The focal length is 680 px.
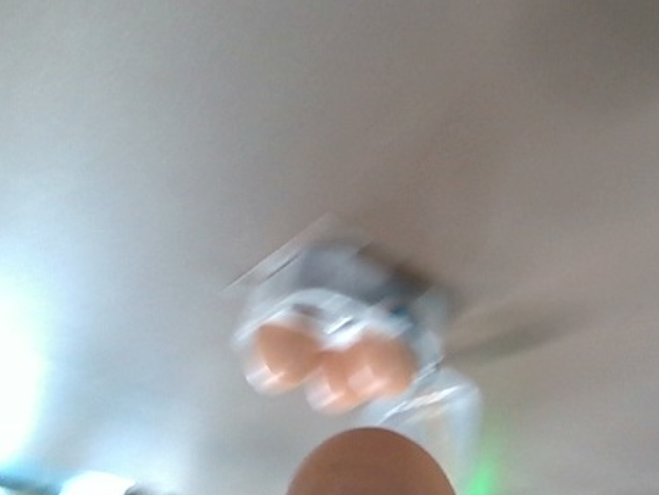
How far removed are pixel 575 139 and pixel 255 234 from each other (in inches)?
7.45

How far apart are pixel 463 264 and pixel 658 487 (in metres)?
0.46

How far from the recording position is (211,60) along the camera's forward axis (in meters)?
0.28

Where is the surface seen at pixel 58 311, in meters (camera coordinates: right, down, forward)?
(-0.214, 0.052, 0.571)

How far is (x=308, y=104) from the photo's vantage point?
283mm

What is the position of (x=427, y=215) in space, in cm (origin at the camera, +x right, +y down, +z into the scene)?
(4.8, -1.6, 33.0)

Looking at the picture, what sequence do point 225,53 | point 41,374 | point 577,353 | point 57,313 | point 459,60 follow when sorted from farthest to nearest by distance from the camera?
point 41,374 → point 57,313 → point 577,353 → point 225,53 → point 459,60

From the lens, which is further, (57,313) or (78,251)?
(57,313)

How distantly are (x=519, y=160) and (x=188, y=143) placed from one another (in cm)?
15.1

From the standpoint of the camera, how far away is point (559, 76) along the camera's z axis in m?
0.24

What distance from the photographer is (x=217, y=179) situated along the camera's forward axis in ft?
1.14

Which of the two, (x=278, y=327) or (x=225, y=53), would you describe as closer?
(x=225, y=53)

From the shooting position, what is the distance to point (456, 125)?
272 mm

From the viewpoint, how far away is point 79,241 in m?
0.45

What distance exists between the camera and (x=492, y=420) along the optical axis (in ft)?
1.87

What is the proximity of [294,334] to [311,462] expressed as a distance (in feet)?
0.80

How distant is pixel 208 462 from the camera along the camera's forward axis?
1.01 meters

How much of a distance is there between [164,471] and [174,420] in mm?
401

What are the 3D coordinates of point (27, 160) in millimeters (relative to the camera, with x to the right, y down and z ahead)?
(-155, -44, 378)

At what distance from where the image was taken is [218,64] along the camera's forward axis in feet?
0.91

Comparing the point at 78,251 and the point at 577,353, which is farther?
the point at 78,251

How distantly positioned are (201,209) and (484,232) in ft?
0.50

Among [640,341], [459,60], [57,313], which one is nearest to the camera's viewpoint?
[459,60]
